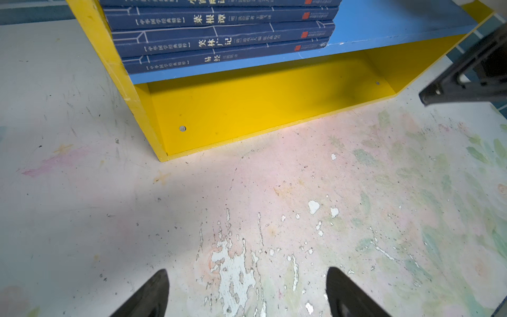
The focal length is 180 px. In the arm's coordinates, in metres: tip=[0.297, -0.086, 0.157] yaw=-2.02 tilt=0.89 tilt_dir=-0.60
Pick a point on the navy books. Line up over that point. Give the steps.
Navy books: pixel (219, 38)
Spot straight below the gripper: (224, 264)
Gap right in the picture: about -0.022 m
Gap up in the picture: about 0.151 m
Picture right, in the arm's axes = (cos(yaw), sin(yaw)) = (cos(-2.02), sin(-2.02)) = (-0.434, -0.901)
Picture up, in the arm's axes = (-sin(yaw), cos(yaw)) = (0.901, -0.434)
Move = gap right * picture right + gap up * picture up = -0.022 * (-0.434, -0.901) + 0.151 * (0.901, -0.434) = (0.146, -0.046) m
Target = tip + move = (0.297, -0.086) + (0.146, -0.046) = (0.443, -0.132) m
Distance to move = sqrt(0.146^2 + (-0.046)^2) = 0.153 m
Lined up before moving (within 0.02 m)? 0.153 >= 0.02, so no
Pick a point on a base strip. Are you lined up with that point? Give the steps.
Base strip: pixel (260, 110)
Spot straight below the gripper: (224, 264)
Gap right in the picture: about 0.052 m
Gap up in the picture: about 0.227 m
Picture right, in the arm's axes = (cos(yaw), sin(yaw)) = (cos(-2.02), sin(-2.02)) = (-0.434, -0.901)
Picture up, in the arm's axes = (-sin(yaw), cos(yaw)) = (0.901, -0.434)
Move = gap right * picture right + gap up * picture up = 0.052 * (-0.434, -0.901) + 0.227 * (0.901, -0.434) = (0.182, -0.145) m
Target = tip + move = (0.297, -0.086) + (0.182, -0.145) = (0.479, -0.231) m
Distance to move = sqrt(0.182^2 + (-0.145)^2) = 0.233 m
Lined up (within 0.02 m)? 0.233 >= 0.02, so no
